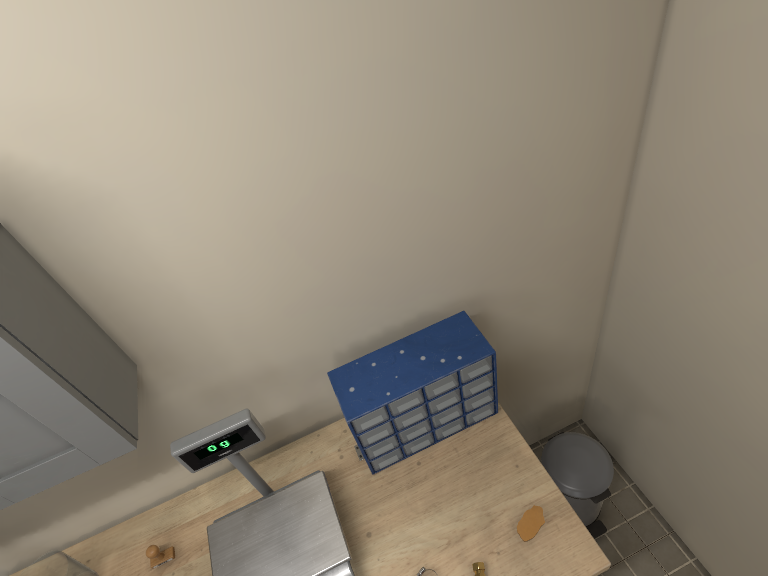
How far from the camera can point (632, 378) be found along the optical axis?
1708mm

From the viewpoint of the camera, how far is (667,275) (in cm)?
133.4

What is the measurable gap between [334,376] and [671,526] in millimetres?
1593

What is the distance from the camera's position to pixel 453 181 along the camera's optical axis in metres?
1.081

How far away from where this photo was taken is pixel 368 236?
108.6 cm

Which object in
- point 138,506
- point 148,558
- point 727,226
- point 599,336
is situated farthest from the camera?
point 599,336

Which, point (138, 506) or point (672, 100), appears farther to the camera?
point (138, 506)

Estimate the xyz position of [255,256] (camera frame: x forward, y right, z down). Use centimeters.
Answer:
(100.4, -27.1, -6.6)

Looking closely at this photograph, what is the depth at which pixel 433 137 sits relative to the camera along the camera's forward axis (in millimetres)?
989

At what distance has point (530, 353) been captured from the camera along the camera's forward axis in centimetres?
169.0

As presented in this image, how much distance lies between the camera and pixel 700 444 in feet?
4.924

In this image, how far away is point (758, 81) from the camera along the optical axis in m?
0.901

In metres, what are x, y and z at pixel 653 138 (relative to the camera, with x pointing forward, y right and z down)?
(1.186, 0.671, -0.372)

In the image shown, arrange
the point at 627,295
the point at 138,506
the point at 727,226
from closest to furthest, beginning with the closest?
the point at 727,226 → the point at 138,506 → the point at 627,295

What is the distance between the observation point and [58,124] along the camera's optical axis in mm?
724

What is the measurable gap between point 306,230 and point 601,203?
0.841m

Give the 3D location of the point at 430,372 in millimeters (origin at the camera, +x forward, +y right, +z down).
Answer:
(1162, 113, 206)

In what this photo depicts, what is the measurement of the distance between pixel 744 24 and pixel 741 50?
0.045 meters

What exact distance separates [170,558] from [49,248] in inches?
34.97

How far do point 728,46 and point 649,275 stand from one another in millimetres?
654

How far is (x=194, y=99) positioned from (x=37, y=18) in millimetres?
214

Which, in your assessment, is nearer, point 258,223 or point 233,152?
point 233,152

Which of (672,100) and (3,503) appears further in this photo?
(672,100)
